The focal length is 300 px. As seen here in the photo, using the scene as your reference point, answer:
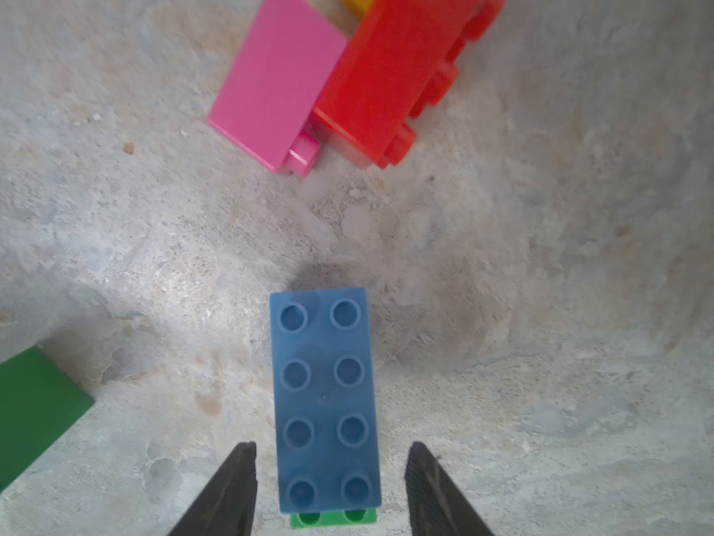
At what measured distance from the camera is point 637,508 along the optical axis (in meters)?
0.161

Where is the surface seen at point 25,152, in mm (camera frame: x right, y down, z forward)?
(-112, -36, 92)

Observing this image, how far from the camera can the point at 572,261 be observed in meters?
0.124

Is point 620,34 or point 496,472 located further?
point 496,472

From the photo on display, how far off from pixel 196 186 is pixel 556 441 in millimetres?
185

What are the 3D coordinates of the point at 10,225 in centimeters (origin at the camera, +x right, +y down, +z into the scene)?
(-12.4, -1.4, 9.7)

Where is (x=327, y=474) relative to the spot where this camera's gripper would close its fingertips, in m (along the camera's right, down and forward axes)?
(0.000, 0.001, -0.008)

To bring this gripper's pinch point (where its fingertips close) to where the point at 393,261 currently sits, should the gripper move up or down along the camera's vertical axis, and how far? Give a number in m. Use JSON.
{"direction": "up", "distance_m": 0.057}

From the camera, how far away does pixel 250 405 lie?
0.406 feet

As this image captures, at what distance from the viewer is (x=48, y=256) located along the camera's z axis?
3.96 inches

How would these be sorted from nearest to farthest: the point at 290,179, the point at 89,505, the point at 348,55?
1. the point at 348,55
2. the point at 290,179
3. the point at 89,505

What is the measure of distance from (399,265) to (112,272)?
108 mm

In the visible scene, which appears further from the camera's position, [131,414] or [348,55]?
[131,414]

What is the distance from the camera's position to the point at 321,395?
0.087 metres

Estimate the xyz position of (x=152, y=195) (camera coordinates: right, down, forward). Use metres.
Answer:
(-0.072, -0.024, 0.100)

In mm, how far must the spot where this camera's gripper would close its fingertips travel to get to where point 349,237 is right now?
68

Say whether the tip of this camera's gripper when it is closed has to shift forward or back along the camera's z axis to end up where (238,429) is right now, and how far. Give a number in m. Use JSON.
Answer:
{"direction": "forward", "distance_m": 0.033}

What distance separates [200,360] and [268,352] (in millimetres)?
28

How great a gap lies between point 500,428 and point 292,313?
0.370 ft

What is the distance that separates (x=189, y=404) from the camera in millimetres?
121

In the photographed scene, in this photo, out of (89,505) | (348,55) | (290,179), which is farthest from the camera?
(89,505)

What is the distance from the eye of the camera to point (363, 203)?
11.0 cm

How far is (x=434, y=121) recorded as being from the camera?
4.18 inches

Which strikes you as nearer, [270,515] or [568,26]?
[568,26]

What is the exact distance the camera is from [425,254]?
0.117 metres

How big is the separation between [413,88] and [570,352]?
4.78 inches
